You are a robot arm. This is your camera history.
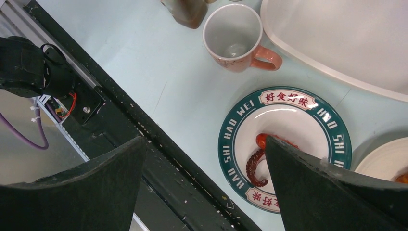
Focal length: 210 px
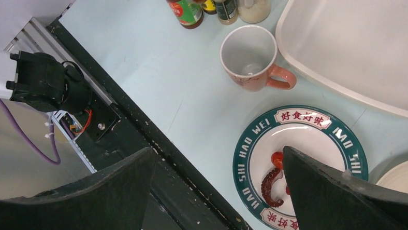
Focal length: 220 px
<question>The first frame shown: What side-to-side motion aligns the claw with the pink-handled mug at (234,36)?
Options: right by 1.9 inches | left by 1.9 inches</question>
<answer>right by 1.9 inches</answer>
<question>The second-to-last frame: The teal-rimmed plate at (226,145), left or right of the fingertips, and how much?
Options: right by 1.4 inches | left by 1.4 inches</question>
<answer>right by 1.4 inches</answer>
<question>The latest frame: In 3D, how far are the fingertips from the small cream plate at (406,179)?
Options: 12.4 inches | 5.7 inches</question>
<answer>12.4 inches</answer>
